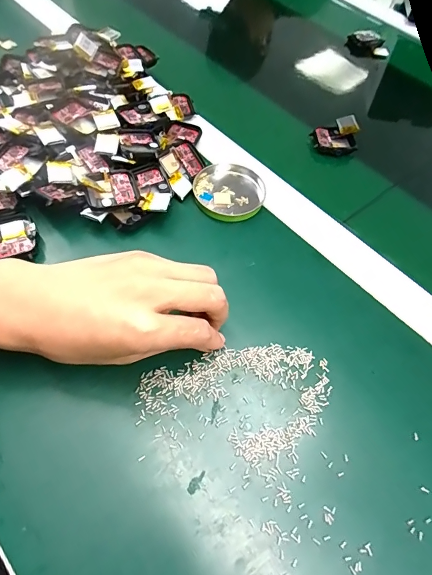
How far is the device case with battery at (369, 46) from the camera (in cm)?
55.5
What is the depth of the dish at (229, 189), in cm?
35.9
